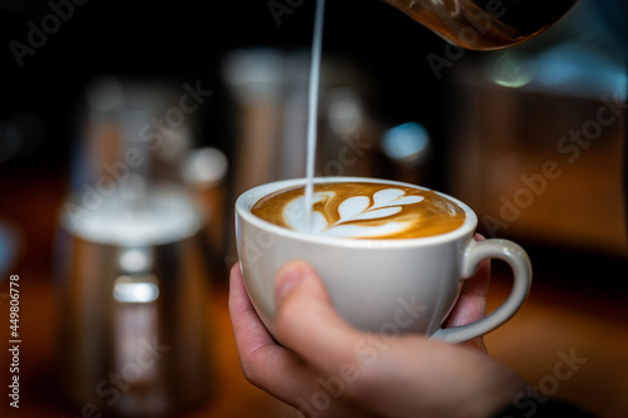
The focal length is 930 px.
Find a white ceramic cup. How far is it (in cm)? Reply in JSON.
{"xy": [378, 270], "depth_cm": 37.9}
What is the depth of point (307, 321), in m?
0.36
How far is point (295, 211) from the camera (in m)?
0.42
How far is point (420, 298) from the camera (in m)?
0.39
